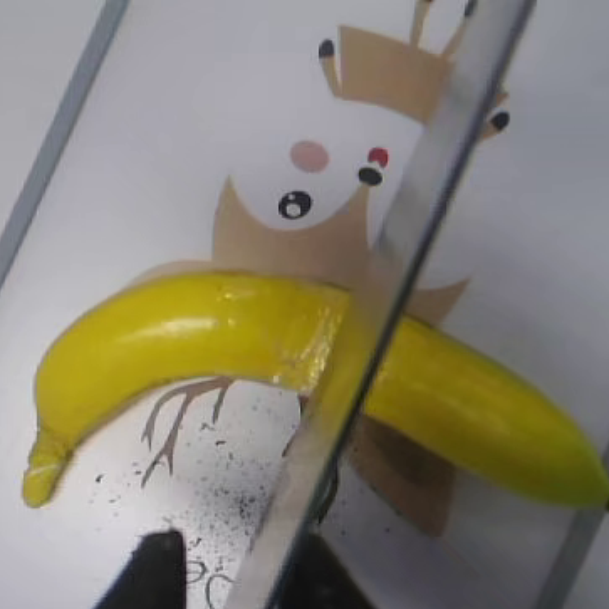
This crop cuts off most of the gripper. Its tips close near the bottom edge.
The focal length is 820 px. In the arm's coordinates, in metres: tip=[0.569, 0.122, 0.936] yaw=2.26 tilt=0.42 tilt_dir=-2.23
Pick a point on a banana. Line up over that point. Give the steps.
Banana: pixel (242, 326)
Where the gripper would land: (274, 500)
Offset right in the picture ≈ -0.010 m
Offset up in the picture ≈ 0.054 m
Picture right, in the arm's axes = (cos(yaw), sin(yaw)) = (cos(2.26), sin(2.26)) = (-0.636, 0.772)
Picture up, in the arm's axes = (-sin(yaw), cos(yaw)) = (-0.772, -0.636)
Move = offset right · picture right + offset up · picture up = -0.010 · (-0.636, 0.772) + 0.054 · (-0.772, -0.636) = (-0.035, -0.042) m
New position = tip + move = (0.569, 0.122) + (-0.035, -0.042) = (0.534, 0.080) m
Distance to move = √((-0.035)² + (-0.042)²) = 0.055 m
Lined up to begin with (within 0.02 m)? 0.055 ≥ 0.02, so no
